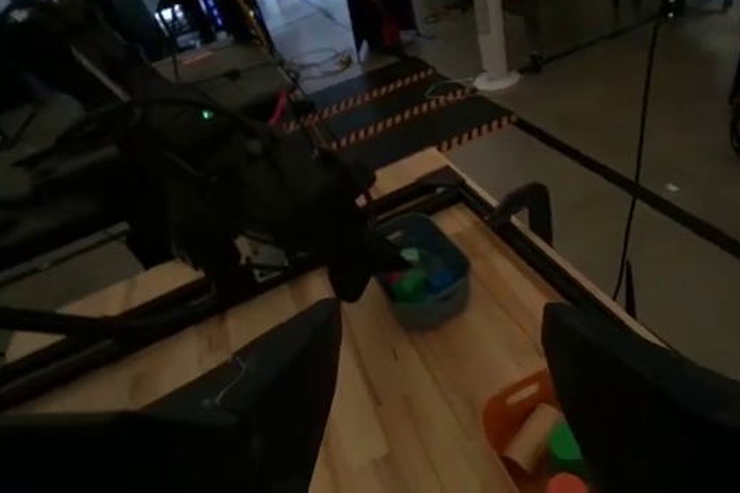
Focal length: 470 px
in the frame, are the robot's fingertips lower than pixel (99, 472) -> no
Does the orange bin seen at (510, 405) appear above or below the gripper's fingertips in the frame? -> below
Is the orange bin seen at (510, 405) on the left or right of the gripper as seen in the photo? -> right
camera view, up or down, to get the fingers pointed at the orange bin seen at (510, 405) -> down
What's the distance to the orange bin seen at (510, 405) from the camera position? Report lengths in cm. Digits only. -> 41.5
